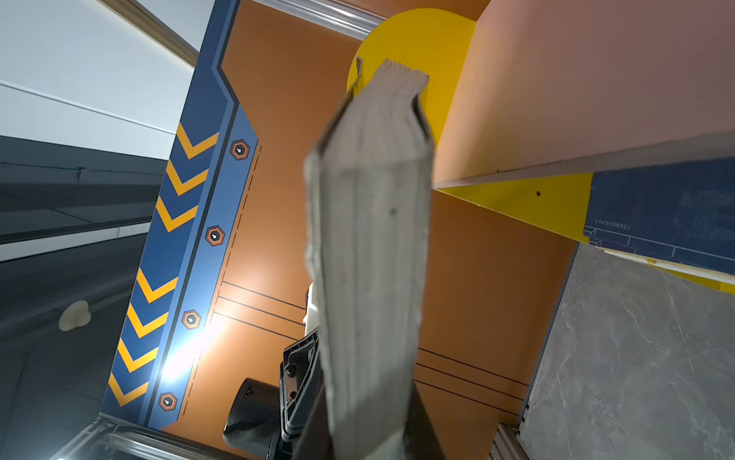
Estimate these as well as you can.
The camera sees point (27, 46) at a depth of 127 cm.
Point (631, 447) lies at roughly 48 cm from the camera.
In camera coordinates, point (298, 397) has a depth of 27 cm.
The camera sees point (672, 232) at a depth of 29 cm.
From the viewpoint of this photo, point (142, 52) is 185 cm away.
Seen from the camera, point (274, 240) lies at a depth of 75 cm.
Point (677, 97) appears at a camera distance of 8 cm.
